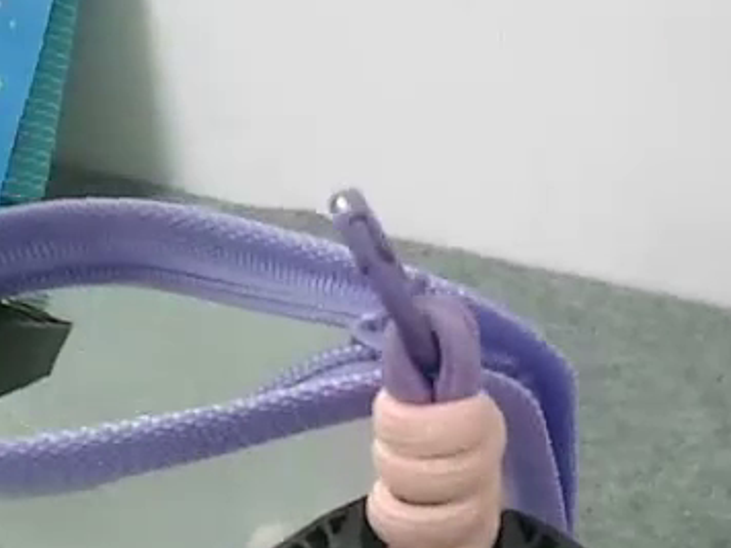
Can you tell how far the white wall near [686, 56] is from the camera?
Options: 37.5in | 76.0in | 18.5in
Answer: 18.5in
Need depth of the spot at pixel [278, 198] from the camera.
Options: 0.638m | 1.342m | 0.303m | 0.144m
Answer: 0.638m
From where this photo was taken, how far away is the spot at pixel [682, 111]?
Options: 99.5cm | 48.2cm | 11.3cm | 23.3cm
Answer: 48.2cm
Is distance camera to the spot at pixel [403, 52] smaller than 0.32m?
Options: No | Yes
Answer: No
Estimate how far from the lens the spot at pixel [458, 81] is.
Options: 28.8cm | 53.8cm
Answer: 53.8cm
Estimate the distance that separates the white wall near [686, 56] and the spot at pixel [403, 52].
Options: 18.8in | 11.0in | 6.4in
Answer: 6.4in
